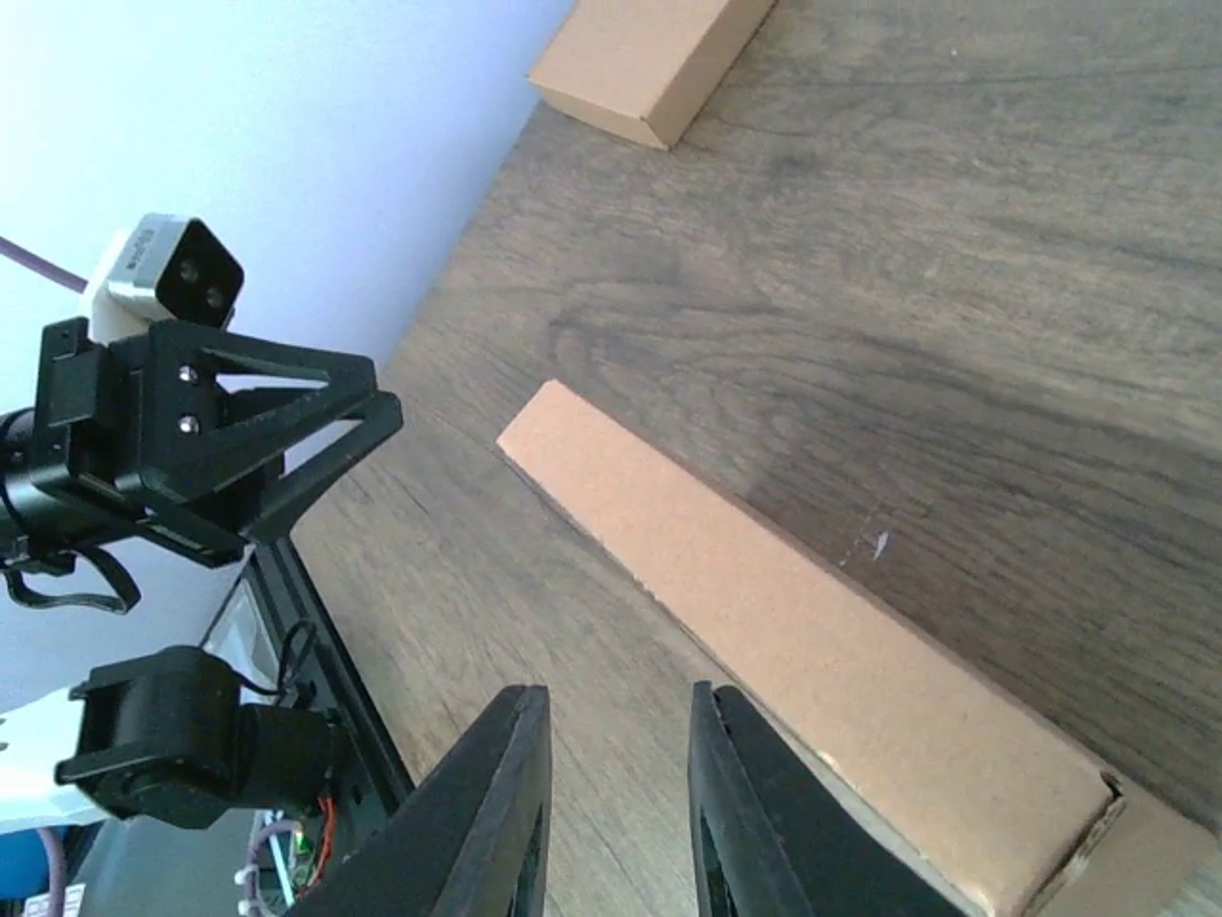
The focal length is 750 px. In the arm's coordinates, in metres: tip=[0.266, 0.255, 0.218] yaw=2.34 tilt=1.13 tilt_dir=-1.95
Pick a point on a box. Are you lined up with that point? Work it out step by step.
Box: pixel (1033, 830)
Going straight down, the gripper lands at: (856, 783)
Gap right in the picture ≈ 0.028 m
Gap up in the picture ≈ -0.009 m
Picture right, in the arm's axes = (cos(yaw), sin(yaw)) = (cos(2.34), sin(2.34)) = (-0.696, 0.718)
Picture up, in the arm's axes = (-sin(yaw), cos(yaw)) = (-0.718, -0.696)
Move = gap right × picture right + gap up × picture up = 0.028 × (-0.696, 0.718) + (-0.009) × (-0.718, -0.696) = (-0.013, 0.026) m
New position = tip + move = (0.266, 0.255) + (-0.013, 0.026) = (0.253, 0.281) m
Distance to move = √((-0.013)² + 0.026²) = 0.029 m
Lined up (within 0.02 m)? 0.029 ≥ 0.02, so no
